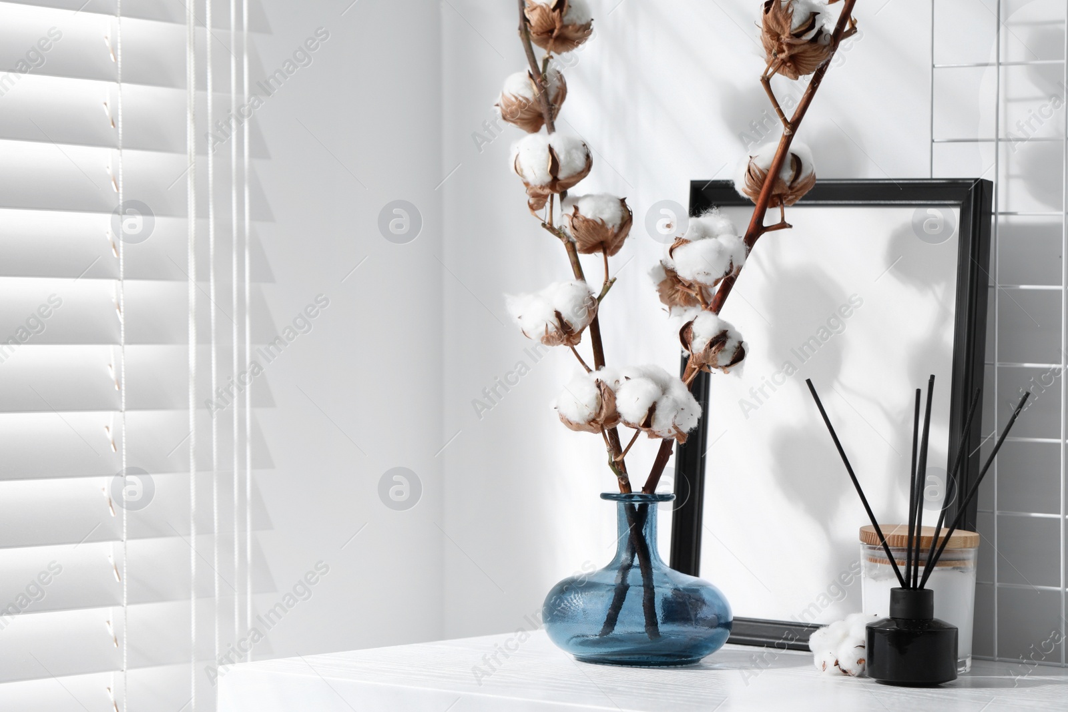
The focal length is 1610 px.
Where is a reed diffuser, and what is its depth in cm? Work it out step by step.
Pixel: (914, 602)
Opposite edges: (908, 685), (932, 376)
Size in pixels = √((932 − 908)² + (685 − 376)²) = 310 px
True size ≈ 22.2 cm
Depth = focal length × true size / size in pixels = 1610 × 22.2 / 310 = 115.3 cm
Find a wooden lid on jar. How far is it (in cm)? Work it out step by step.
Pixel: (925, 537)
Opposite edges: (861, 534), (978, 540)
Size in pixels = √((978 − 861)² + (540 − 534)²) = 117 px
True size ≈ 8.9 cm
Depth = focal length × true size / size in pixels = 1610 × 8.9 / 117 = 122.5 cm
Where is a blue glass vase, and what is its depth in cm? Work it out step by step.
Pixel: (638, 602)
Opposite edges: (553, 587), (731, 619)
Size in pixels = √((731 − 553)² + (619 − 587)²) = 181 px
True size ≈ 13.8 cm
Depth = focal length × true size / size in pixels = 1610 × 13.8 / 181 = 122.8 cm
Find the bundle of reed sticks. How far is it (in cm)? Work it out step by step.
Pixel: (918, 488)
Opposite edges: (904, 586), (934, 377)
Size in pixels = √((934 − 904)² + (586 − 377)²) = 211 px
True size ≈ 15.7 cm
Depth = focal length × true size / size in pixels = 1610 × 15.7 / 211 = 119.8 cm
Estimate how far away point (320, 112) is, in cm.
148.3
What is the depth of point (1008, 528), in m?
1.27
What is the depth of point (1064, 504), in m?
1.25
